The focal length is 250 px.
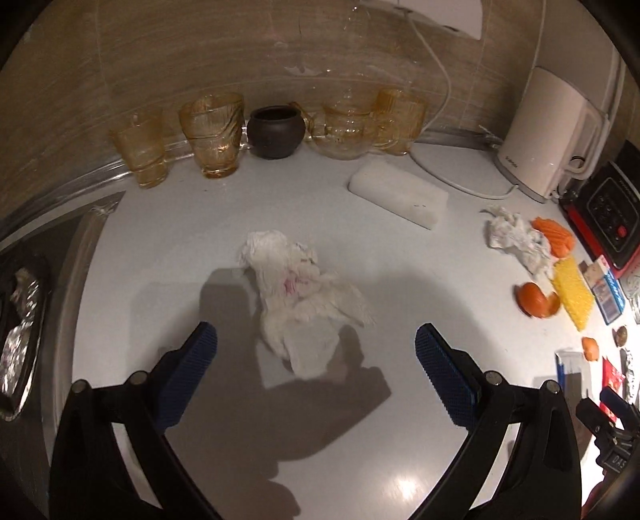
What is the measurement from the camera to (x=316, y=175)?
0.276 metres

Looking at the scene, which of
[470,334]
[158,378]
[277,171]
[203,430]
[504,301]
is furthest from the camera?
[277,171]

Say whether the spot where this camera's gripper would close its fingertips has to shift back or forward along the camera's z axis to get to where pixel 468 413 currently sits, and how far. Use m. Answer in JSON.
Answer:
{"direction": "back", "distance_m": 0.074}

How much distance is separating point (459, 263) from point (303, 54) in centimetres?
30.9

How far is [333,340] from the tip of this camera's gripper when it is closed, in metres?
0.038

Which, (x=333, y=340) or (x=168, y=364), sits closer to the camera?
(x=168, y=364)

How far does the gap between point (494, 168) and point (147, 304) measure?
57.1 centimetres

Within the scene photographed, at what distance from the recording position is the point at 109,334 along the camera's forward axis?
0.142 metres

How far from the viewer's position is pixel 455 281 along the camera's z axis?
0.196m

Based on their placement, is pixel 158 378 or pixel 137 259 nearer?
pixel 158 378

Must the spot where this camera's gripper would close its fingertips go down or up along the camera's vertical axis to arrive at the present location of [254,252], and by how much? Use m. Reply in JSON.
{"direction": "up", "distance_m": 0.040}

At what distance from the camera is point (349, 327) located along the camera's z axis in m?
0.167

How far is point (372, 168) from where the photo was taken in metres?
0.259

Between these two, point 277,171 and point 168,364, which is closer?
point 168,364

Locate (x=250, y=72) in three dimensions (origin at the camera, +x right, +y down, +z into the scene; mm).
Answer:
(-82, -238, 236)

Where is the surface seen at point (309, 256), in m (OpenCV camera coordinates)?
(-0.005, -0.004, 0.194)

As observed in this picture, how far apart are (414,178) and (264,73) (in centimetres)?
23.0

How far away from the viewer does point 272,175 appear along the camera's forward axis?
272 mm

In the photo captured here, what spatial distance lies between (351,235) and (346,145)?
14.5cm

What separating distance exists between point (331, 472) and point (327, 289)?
13.1 cm

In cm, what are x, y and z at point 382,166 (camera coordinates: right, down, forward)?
(7.8, -11.0, 26.4)

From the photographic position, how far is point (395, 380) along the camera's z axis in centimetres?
14.4

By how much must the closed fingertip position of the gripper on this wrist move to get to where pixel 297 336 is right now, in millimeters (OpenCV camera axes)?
(-12, 16, 30)

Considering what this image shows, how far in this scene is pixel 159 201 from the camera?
0.786ft

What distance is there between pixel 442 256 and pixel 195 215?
0.247 metres

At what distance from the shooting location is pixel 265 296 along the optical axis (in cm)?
16.6

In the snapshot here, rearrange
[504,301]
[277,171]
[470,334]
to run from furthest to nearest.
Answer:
[277,171], [504,301], [470,334]
